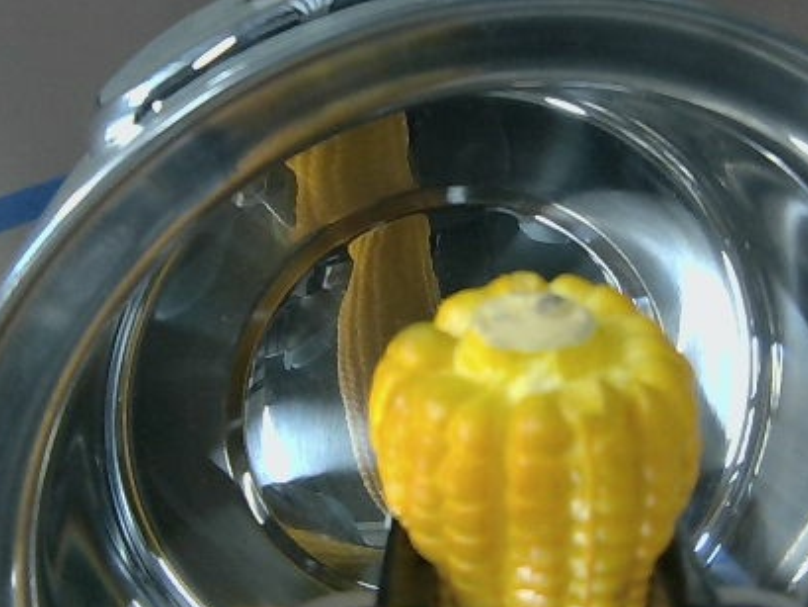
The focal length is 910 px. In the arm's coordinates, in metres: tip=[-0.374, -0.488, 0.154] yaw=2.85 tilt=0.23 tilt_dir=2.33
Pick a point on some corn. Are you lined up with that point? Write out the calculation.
Corn: pixel (534, 416)
Where the gripper would land: (528, 550)
Offset right in the image ~ -0.009 m
Offset up in the image ~ 0.040 m
Image right, in the arm's axes = (cos(yaw), sin(yaw)) = (cos(2.85), sin(2.85)) = (-0.958, 0.287)
Image up, in the arm's axes = (-sin(yaw), cos(yaw)) = (-0.287, -0.958)
Move = offset right * image right + offset up * image up = -0.009 * (-0.958, 0.287) + 0.040 * (-0.287, -0.958) = (-0.003, -0.041) m
Target = tip + move = (-0.374, -0.488) + (-0.003, -0.041) = (-0.377, -0.529) m
Distance to move = sqrt((-0.003)**2 + (-0.041)**2) = 0.041 m
Lined up (within 0.02 m)? 0.041 >= 0.02, so no
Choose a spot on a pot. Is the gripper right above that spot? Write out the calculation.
Pot: pixel (147, 471)
Where the gripper would land: (528, 550)
Offset right in the image ~ -0.076 m
Offset up in the image ~ -0.021 m (as if seen from straight overhead; perspective puts the point's pixel above the landing spot)
Image right, in the arm's axes = (cos(yaw), sin(yaw)) = (cos(2.85), sin(2.85)) = (-0.958, 0.287)
Image up, in the arm's axes = (-sin(yaw), cos(yaw)) = (-0.287, -0.958)
Move = offset right * image right + offset up * image up = -0.076 * (-0.958, 0.287) + (-0.021) * (-0.287, -0.958) = (0.079, -0.002) m
Target = tip + move = (-0.374, -0.488) + (0.079, -0.002) = (-0.295, -0.490) m
Distance to move = sqrt(0.079**2 + (-0.002)**2) = 0.079 m
Lined up (within 0.02 m)? 0.079 >= 0.02, so no
